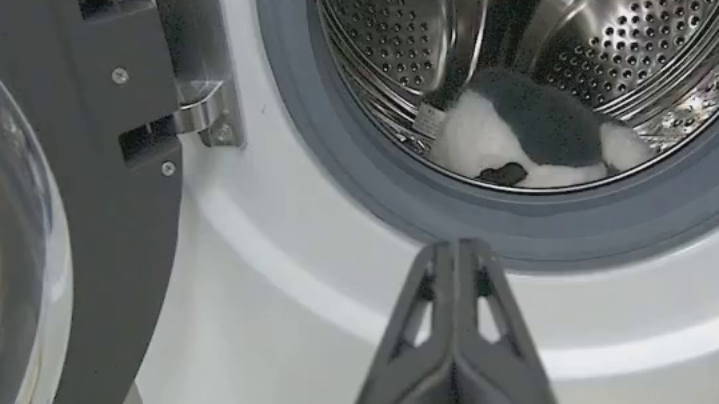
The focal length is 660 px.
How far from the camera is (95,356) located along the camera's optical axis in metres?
0.365

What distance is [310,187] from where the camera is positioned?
435mm

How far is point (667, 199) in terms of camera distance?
0.409 metres

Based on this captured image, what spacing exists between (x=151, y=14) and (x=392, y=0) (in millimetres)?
189

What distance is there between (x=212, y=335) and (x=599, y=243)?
0.924ft

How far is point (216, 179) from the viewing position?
0.441m

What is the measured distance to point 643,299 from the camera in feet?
1.410

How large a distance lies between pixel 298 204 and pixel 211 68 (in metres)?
0.103

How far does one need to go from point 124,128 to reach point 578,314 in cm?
31.1

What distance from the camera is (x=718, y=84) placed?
431 mm

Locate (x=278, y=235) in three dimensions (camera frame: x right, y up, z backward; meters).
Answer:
(-0.055, -0.023, -0.456)

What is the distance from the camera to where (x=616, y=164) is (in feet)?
1.591

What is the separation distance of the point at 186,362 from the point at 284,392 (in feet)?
0.250

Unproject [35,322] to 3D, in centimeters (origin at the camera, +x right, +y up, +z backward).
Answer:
(-12.3, -4.6, -26.5)

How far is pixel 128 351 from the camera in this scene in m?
0.384

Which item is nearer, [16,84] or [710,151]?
[16,84]

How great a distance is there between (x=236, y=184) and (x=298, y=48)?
0.346 feet

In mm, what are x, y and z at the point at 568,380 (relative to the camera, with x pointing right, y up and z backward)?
(149, -130, -453)

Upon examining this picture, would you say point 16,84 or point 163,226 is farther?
point 163,226

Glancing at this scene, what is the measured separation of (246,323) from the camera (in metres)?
0.475

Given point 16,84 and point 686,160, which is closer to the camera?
point 16,84
